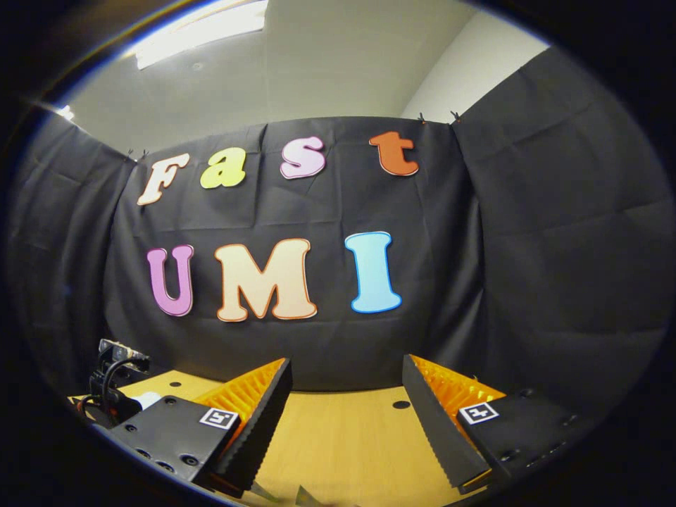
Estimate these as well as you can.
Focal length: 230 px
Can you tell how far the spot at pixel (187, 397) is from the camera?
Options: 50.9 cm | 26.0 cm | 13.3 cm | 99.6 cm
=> 50.9 cm
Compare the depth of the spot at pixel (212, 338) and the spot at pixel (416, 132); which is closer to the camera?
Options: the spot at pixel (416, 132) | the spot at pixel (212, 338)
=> the spot at pixel (212, 338)
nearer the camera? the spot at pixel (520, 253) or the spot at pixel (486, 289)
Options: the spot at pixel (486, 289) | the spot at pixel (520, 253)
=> the spot at pixel (520, 253)
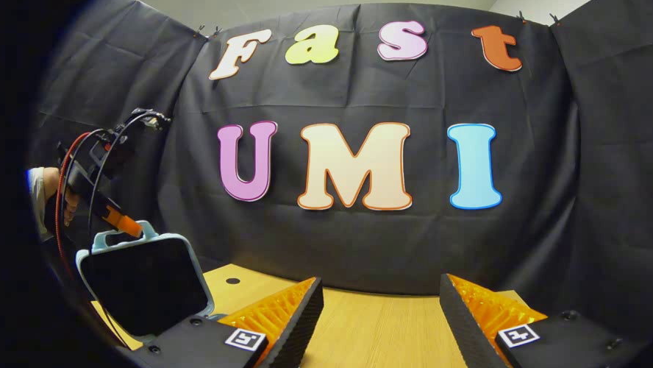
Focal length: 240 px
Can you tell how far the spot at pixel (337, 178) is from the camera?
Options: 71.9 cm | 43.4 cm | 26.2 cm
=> 71.9 cm
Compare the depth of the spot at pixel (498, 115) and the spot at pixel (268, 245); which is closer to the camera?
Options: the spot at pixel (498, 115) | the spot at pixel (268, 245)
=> the spot at pixel (498, 115)
